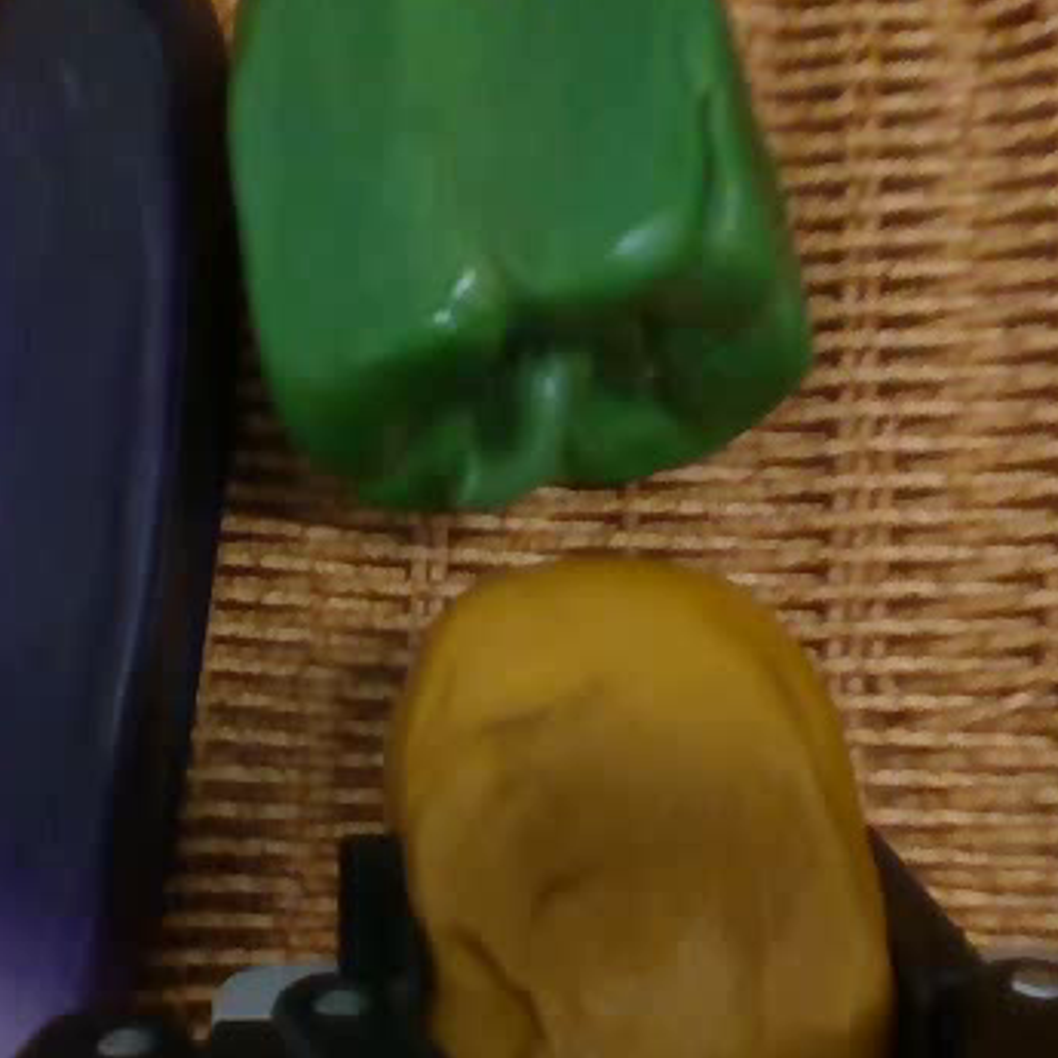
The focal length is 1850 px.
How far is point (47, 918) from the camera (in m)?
0.234
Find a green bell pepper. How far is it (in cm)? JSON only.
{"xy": [510, 231], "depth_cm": 20.4}
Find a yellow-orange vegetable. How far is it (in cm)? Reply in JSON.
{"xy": [642, 872], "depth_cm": 16.9}
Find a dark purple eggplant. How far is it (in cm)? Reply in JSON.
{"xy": [65, 571], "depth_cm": 23.7}
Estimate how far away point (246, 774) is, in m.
0.260
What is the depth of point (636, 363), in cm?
21.8
